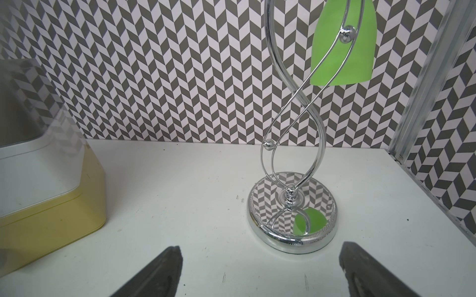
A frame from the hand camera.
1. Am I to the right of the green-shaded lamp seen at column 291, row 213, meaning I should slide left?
No.
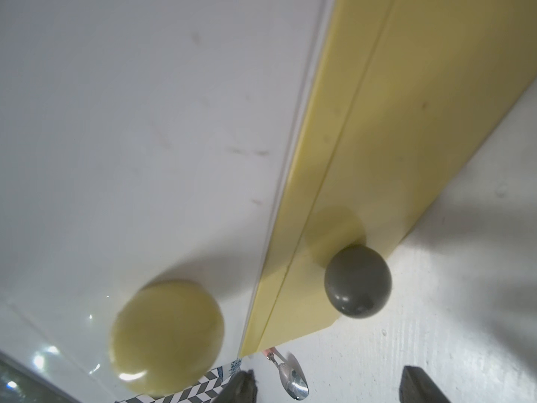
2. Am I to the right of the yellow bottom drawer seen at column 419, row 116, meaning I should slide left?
No.
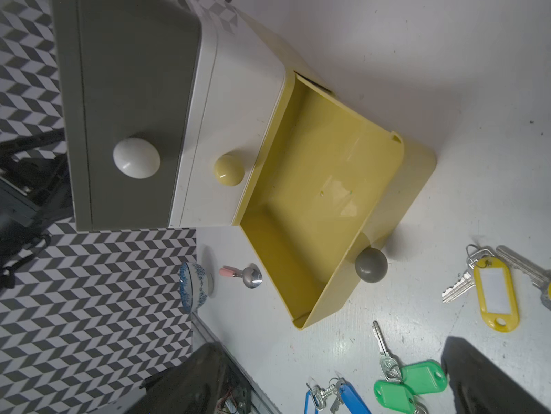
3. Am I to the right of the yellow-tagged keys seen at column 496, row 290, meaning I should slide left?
No.
